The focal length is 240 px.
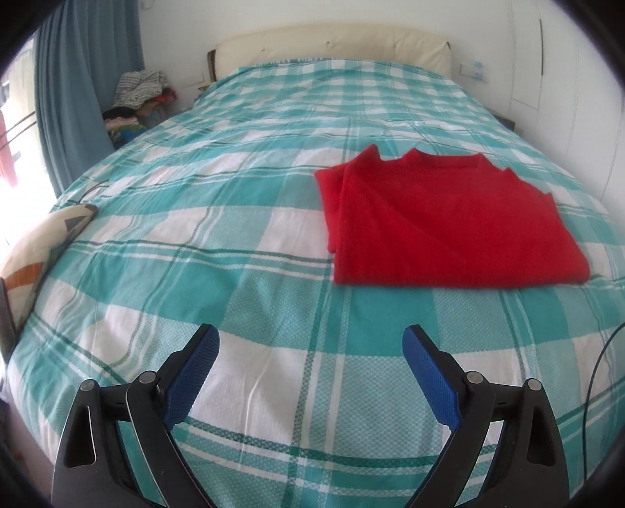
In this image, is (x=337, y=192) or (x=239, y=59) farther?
(x=239, y=59)

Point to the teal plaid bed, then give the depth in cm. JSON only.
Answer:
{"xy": [218, 242], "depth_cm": 25.9}

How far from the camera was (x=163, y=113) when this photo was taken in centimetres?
153.5

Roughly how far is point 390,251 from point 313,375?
12.7 cm

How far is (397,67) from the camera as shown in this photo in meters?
1.01

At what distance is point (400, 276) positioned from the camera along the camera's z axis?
0.644 ft

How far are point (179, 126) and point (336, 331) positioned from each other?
110.8 centimetres

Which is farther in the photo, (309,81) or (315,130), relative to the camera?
(309,81)

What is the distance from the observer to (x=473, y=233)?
0.22 metres

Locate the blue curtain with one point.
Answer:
(74, 94)

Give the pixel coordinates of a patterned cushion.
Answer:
(43, 246)

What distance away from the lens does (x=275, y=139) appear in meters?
0.47

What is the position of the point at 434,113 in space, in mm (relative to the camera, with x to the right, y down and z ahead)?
(475, -558, 705)

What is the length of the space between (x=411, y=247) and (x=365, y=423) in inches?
6.15

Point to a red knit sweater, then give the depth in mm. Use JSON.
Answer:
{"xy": [441, 227], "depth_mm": 231}

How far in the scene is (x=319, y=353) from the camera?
166 millimetres

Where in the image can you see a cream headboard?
(331, 47)

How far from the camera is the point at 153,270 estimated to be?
23.6 cm

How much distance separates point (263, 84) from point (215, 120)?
2.018 ft

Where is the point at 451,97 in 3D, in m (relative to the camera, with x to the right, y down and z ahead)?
(0.759, -0.869, 0.904)

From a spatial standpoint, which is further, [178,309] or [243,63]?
[243,63]

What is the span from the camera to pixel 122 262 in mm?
253
